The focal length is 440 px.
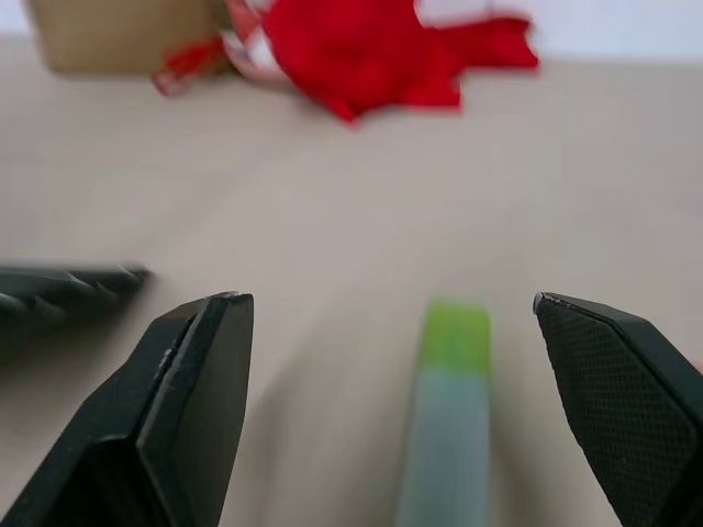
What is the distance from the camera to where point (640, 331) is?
0.237 ft

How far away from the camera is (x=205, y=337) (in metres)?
0.070

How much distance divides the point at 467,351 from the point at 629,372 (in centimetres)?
8.7

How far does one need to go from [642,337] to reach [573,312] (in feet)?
0.051

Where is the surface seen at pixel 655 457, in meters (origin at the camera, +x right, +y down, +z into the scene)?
(0.044, 0.028, 0.062)

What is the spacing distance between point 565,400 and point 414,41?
0.424 meters

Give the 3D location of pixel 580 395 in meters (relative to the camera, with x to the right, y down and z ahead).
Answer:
(0.045, 0.025, 0.083)

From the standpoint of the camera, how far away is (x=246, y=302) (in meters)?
0.095

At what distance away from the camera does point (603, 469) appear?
75 mm

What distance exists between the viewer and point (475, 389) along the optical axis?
143 mm

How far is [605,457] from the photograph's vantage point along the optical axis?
74 mm

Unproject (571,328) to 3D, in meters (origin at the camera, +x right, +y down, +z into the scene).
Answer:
(0.045, 0.013, 0.086)

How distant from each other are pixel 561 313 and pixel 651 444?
32 mm

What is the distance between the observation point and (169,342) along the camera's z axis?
6.8 centimetres

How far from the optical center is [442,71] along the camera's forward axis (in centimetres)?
45.2

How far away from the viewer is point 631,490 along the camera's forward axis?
6.8 cm
